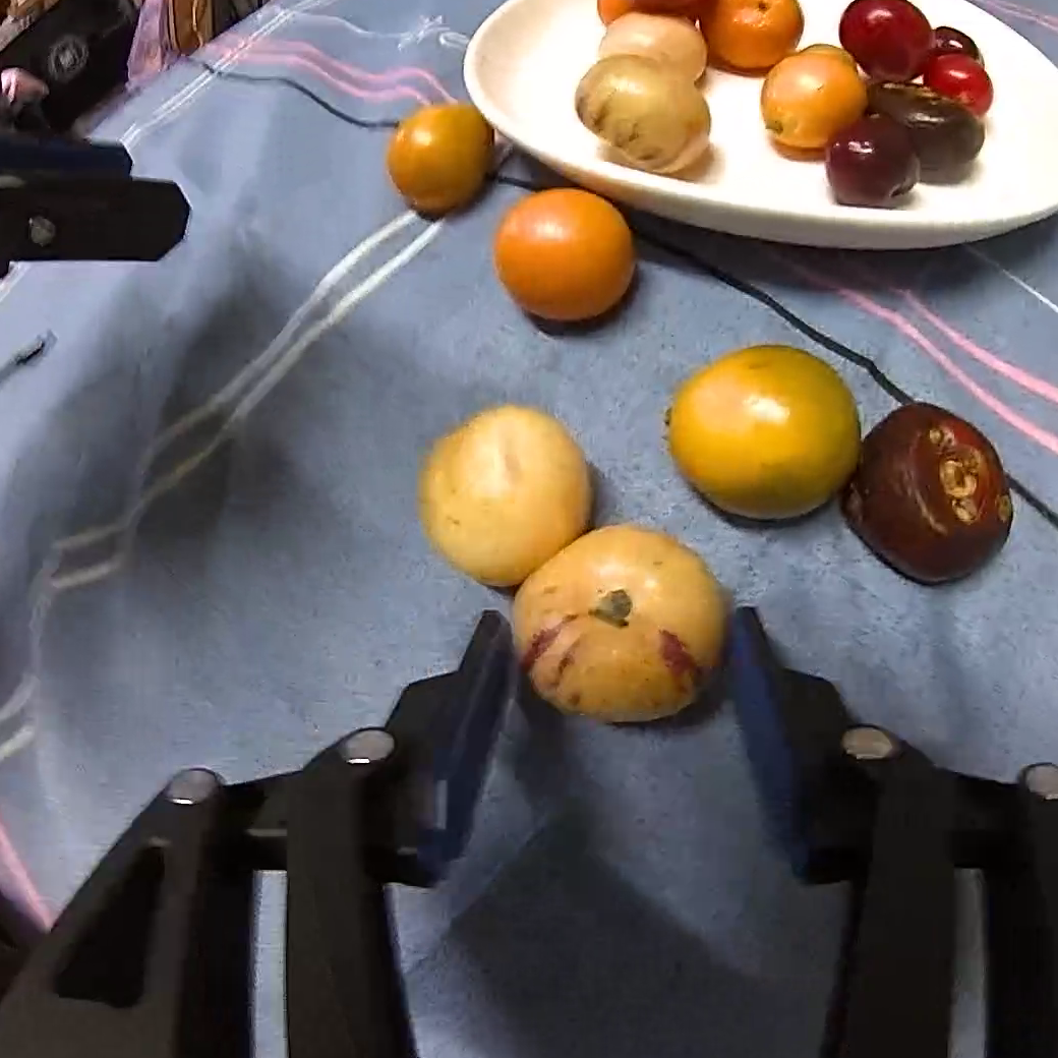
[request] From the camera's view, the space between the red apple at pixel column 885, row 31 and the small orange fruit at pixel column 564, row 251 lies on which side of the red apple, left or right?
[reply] left
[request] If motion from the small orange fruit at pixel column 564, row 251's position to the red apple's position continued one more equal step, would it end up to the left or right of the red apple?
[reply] right
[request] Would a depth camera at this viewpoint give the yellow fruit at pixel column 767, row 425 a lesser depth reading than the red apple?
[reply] yes
